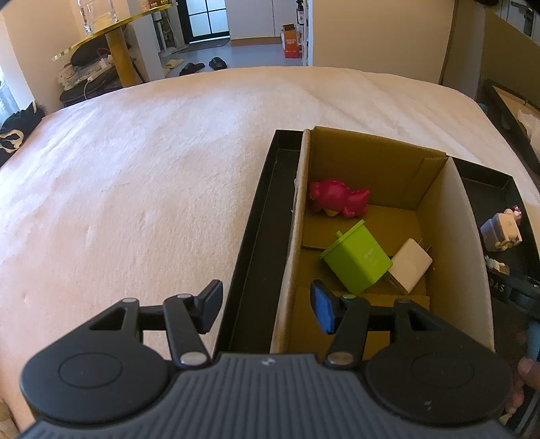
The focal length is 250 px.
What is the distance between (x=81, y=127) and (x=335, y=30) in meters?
1.317

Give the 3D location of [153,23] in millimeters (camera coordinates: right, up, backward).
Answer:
(-1247, 2196, -1855)

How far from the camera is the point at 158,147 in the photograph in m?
0.379

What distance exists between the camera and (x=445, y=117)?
0.399m

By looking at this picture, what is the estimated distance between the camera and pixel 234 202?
287 millimetres

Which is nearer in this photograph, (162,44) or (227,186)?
(227,186)

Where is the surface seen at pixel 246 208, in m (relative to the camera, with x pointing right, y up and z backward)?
(-0.023, 0.019, -0.281)

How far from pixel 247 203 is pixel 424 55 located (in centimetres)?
160.0

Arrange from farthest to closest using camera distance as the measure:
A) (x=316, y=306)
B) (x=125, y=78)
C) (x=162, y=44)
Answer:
(x=162, y=44)
(x=125, y=78)
(x=316, y=306)

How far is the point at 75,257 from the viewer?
0.856ft

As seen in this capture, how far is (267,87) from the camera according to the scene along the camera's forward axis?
18.77 inches

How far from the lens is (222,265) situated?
0.242m

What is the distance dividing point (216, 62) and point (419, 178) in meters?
1.962

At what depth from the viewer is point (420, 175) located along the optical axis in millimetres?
213

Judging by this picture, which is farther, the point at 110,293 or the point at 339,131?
the point at 110,293

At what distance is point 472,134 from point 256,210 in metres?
0.481

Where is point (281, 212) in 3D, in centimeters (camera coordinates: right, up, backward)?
(1.5, 1.4, -27.1)

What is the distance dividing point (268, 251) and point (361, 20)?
1.456 m

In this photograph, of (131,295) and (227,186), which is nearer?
(131,295)

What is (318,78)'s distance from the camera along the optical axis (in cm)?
49.8

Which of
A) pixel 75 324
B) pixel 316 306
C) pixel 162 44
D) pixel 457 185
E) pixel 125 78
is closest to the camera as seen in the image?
pixel 316 306

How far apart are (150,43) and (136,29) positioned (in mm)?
235

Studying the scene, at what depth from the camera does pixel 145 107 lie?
1.610ft
